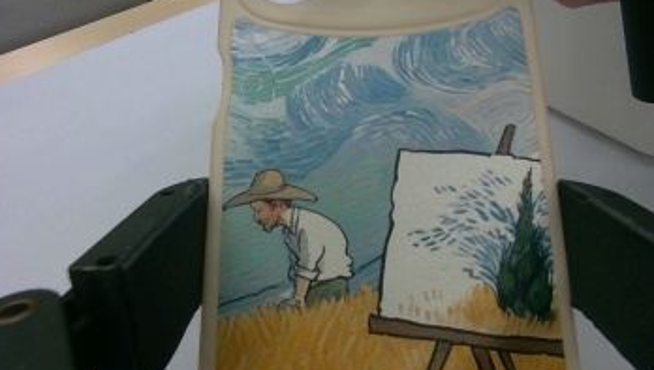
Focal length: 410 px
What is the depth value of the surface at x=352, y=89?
Looks like 0.086 metres.
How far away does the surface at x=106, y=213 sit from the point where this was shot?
Close to 0.236 metres.
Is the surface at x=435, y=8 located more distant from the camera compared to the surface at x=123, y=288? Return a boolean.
true
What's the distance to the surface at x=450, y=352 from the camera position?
Depth: 0.076 metres.
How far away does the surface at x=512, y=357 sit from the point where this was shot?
Somewhere near 0.076 metres.
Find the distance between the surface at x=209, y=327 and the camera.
The camera is 0.078 metres from the surface at x=209, y=327.
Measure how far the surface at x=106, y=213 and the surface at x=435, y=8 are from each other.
They're about 0.216 metres apart.
